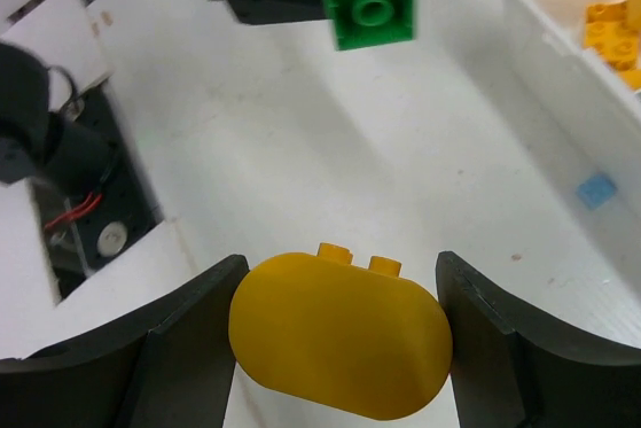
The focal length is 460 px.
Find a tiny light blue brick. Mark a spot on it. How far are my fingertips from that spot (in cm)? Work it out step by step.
Where the fingertips would meet: at (342, 264), depth ≈ 14.9 cm
Tiny light blue brick: at (594, 191), depth ≈ 27.6 cm
Forward = object depth - fingertip depth = 27.6 - 14.9 = 12.7 cm
Right of the fingertips ≈ 15.0 cm
Down from the fingertips ≈ -2.8 cm
Straight-line distance = sqrt(forward^2 + right^2 + down^2) = sqrt(12.7^2 + 15.0^2 + (-2.8)^2) = 19.9 cm
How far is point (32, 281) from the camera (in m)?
0.412
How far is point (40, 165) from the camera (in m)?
0.353
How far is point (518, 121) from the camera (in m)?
0.317
